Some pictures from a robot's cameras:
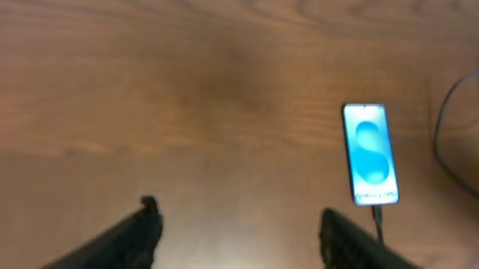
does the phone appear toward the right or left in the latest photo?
right
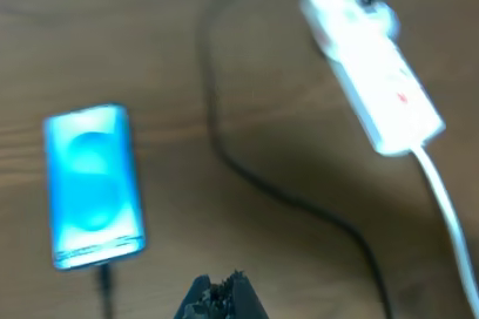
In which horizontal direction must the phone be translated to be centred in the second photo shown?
right
